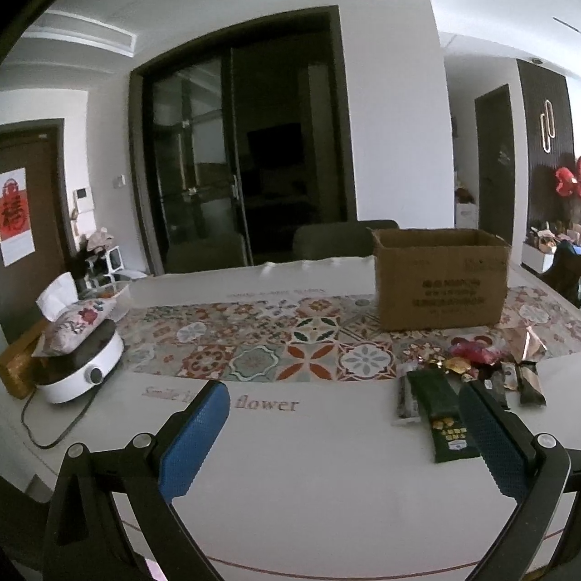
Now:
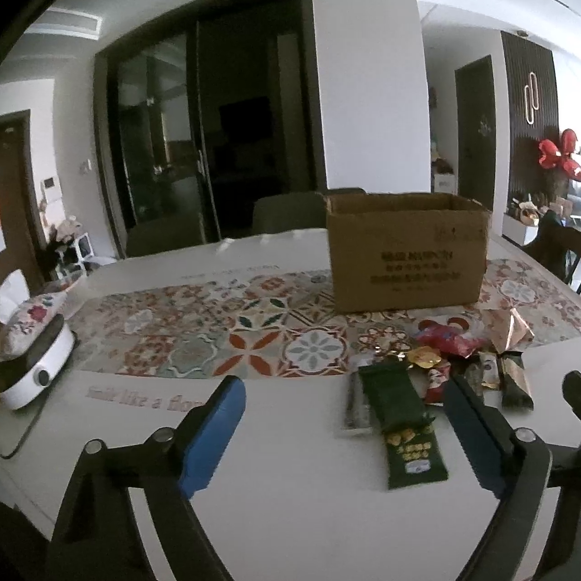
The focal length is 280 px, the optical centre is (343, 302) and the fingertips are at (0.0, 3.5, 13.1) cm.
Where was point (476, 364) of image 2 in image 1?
[499, 371]
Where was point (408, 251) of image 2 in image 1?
[444, 279]
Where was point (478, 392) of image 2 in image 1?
[501, 392]
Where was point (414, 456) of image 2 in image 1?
[454, 437]
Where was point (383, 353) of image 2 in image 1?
[424, 362]
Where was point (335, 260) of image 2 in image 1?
[382, 286]
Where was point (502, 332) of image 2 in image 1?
[519, 346]
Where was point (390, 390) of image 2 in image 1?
[434, 389]
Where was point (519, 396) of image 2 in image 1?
[535, 395]
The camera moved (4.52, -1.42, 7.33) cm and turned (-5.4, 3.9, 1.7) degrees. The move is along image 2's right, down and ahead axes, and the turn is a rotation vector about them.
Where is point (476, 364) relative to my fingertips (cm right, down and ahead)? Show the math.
Same point in image 1: (499, 371)
Lens distortion: too large to triangulate
Estimated depth ≈ 29.3 cm
Right of the camera ≈ 15.5 cm
Down from the camera ≈ 7.1 cm
Offset = (right, down, depth) − fingertips = (15.5, 7.1, 29.3) − (0.0, 3.5, 13.1) = (15.5, 3.6, 16.2) cm
Would closing now pinch that exact spot? no
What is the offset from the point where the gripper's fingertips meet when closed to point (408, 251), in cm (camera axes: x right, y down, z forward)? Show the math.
Same point in image 1: (444, 279)
Lens distortion: too large to triangulate
Estimated depth ≈ 36.0 cm
Right of the camera ≈ 8.7 cm
Down from the camera ≈ -6.9 cm
Offset = (right, down, depth) − fingertips = (8.7, -6.9, 36.0) − (0.0, 3.5, 13.1) = (8.7, -10.4, 22.9) cm
Would closing now pinch that exact spot? no
